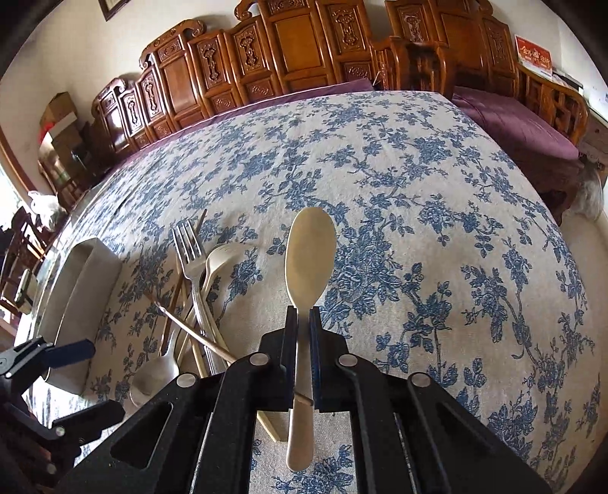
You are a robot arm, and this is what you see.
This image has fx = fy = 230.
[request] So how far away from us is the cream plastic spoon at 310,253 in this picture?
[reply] 0.139 meters
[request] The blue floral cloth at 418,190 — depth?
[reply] 0.201 meters
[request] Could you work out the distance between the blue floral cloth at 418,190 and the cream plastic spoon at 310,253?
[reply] 0.139 meters
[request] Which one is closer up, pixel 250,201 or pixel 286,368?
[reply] pixel 286,368
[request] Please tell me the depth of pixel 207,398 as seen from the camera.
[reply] 0.064 meters
